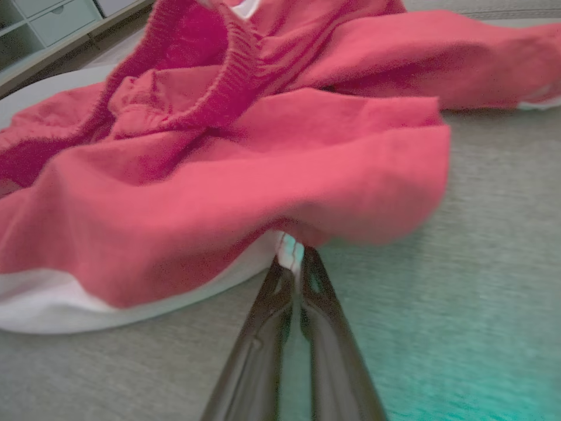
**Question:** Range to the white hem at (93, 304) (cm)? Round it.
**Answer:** Approx. 11 cm.

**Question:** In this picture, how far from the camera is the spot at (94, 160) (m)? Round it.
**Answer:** Approx. 0.12 m.

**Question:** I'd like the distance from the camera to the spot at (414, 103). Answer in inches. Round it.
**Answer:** Approx. 4 in.

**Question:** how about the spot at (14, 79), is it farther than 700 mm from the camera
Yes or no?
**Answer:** Yes.

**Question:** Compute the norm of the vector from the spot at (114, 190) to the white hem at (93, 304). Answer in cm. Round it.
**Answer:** Approx. 4 cm.

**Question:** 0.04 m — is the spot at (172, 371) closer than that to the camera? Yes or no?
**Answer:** No.

